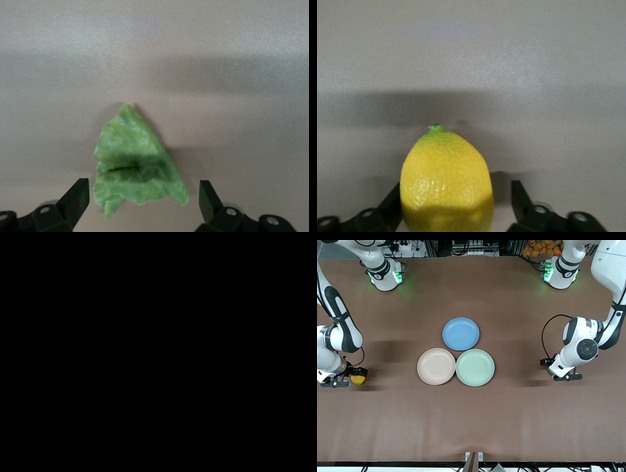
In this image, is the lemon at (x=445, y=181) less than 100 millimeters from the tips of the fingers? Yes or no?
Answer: yes
